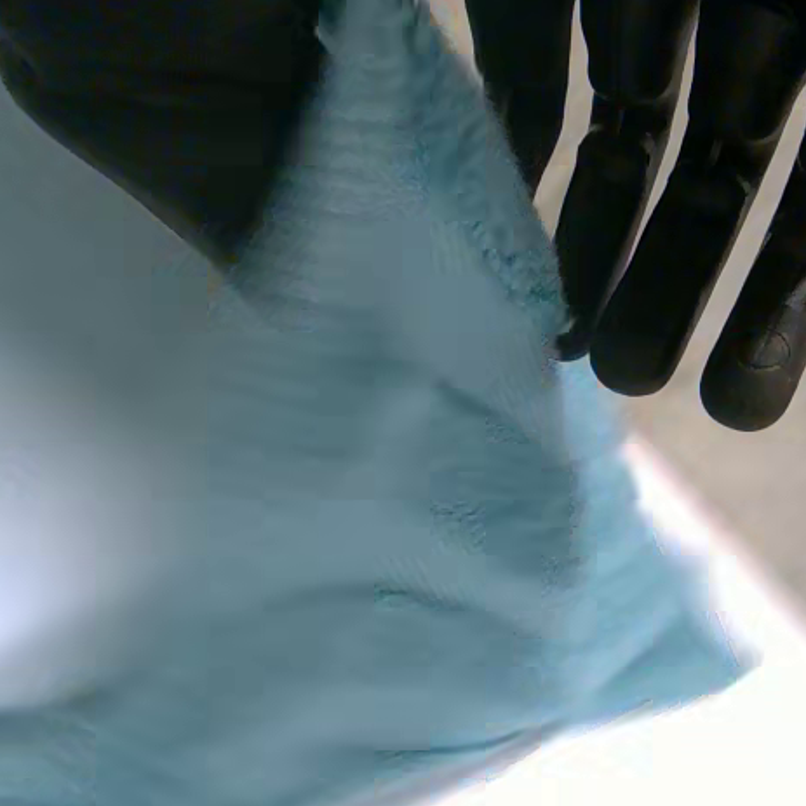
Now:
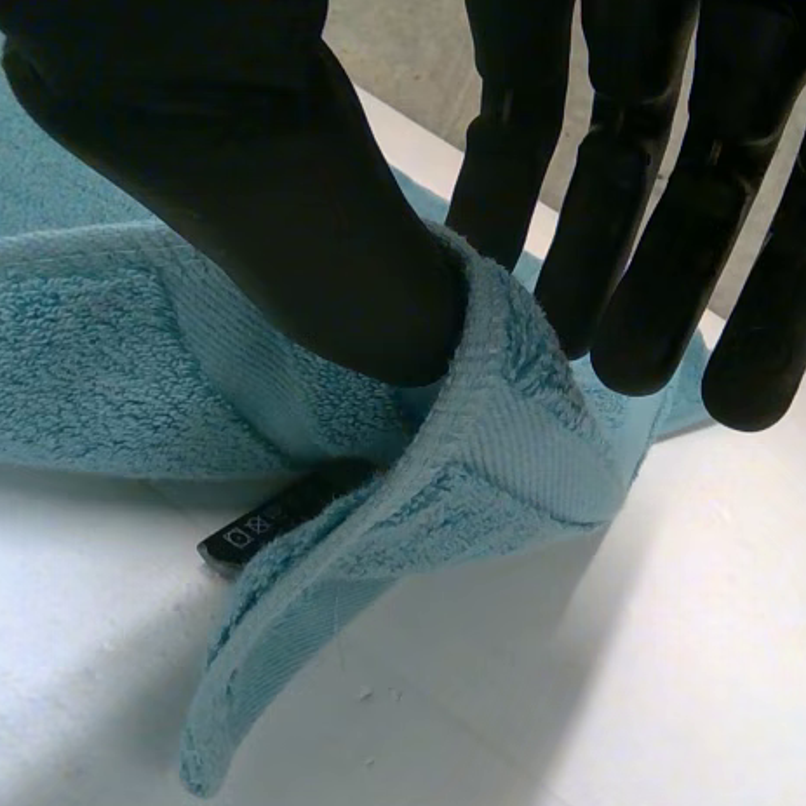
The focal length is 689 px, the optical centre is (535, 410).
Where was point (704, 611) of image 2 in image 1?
out of view
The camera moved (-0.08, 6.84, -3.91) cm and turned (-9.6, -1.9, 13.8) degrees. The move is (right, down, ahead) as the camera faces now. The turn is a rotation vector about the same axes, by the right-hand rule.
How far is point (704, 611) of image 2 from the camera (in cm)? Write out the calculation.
Same point in image 1: out of view, so can't triangulate
Depth by eye ≈ 27.1 cm
